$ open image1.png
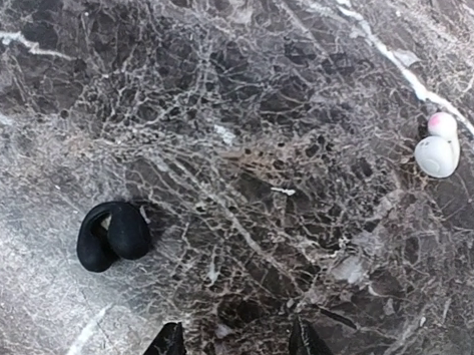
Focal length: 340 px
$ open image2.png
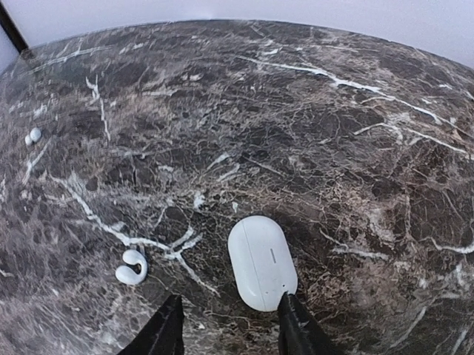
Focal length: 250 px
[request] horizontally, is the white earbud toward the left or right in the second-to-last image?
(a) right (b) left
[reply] (a) right
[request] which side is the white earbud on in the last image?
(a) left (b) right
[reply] (a) left
